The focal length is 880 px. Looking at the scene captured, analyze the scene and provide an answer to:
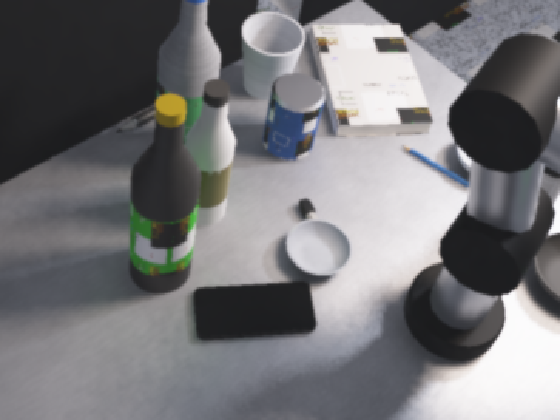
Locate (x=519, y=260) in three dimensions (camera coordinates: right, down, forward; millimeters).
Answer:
(255, 54, 927)

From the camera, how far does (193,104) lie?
1110 millimetres

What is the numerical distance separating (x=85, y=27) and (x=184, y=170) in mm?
600

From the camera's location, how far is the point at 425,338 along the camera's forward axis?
109.0 cm

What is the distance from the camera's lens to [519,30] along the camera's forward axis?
2.74 m

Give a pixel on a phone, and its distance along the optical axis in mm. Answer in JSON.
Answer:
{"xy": [253, 311], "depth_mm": 1097}

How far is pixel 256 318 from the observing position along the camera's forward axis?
1091 millimetres

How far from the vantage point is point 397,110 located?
1.31 meters

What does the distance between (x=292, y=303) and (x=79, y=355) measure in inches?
10.18

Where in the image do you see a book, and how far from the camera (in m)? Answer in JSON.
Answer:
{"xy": [369, 81], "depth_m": 1.340}

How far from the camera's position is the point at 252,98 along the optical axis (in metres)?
1.32

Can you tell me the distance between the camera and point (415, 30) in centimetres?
265.1

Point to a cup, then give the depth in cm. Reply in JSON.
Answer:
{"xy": [272, 40], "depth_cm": 131.7}

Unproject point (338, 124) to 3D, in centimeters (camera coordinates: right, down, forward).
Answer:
(8.5, -12.5, 127.9)

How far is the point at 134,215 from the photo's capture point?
1.00 m
